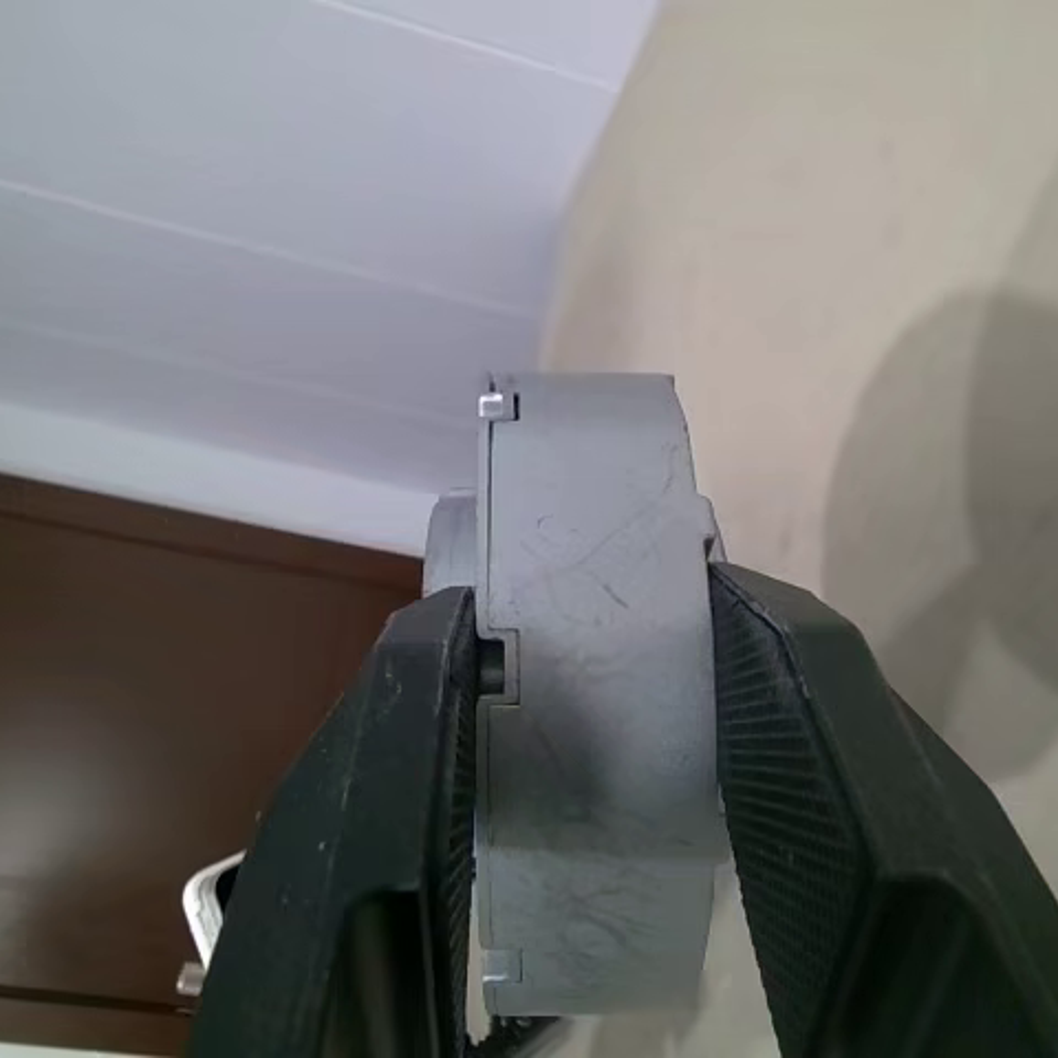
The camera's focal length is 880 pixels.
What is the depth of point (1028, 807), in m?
0.15
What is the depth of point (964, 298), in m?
0.19
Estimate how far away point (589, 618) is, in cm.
9.0
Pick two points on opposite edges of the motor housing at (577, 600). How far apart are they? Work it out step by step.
Real span ≈ 7.6 cm
Opposite edges: (570, 376), (590, 1013)
Apparent span = √((590 − 570)² + (1013 − 376)²) = 637 px
